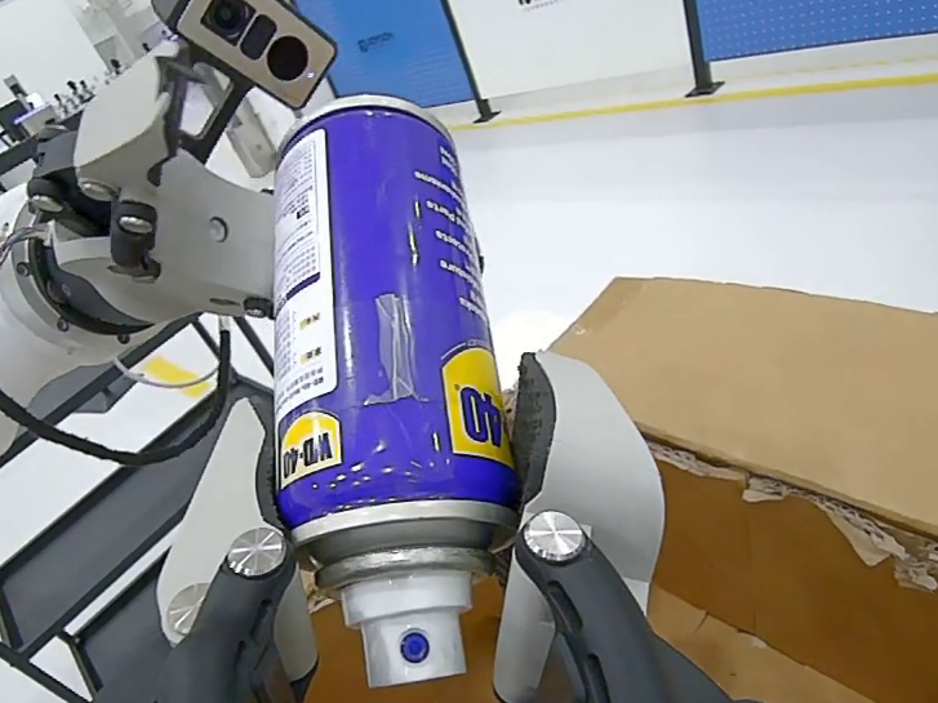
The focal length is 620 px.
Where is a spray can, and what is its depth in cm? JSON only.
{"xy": [398, 485], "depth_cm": 9.5}
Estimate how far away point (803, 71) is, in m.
2.68
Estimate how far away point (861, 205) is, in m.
1.82
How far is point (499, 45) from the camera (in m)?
3.56
